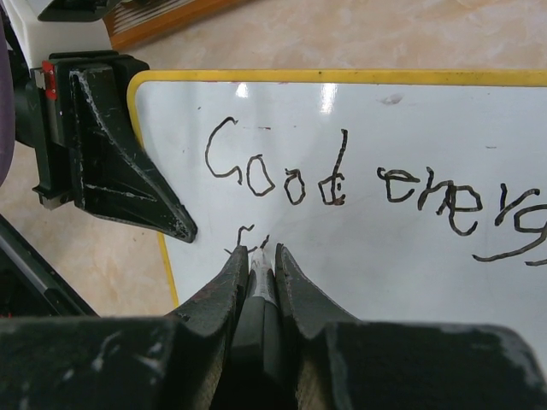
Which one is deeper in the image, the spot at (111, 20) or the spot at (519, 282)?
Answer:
The spot at (111, 20)
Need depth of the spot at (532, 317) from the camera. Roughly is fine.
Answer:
16cm
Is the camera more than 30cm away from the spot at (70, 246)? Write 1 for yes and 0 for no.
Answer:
1
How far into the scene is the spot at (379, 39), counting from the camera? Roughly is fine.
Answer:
34cm
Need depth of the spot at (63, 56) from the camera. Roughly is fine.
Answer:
19cm
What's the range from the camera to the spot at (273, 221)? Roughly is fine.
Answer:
20cm
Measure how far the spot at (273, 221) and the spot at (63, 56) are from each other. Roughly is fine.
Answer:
16cm
